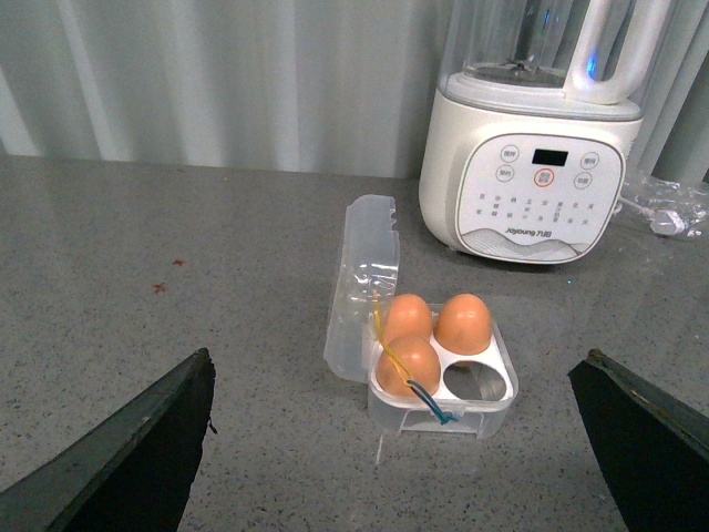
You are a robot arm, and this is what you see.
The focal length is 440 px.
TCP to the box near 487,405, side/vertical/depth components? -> Right by 76 millimeters, down by 143 millimeters, forward by 122 millimeters
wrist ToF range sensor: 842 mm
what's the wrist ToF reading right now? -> 842 mm
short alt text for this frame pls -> Robot gripper facing a countertop scene
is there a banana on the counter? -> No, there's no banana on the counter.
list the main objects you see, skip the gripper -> eggs, clear plastic egg holder, white blender, curtain, plastic wrap
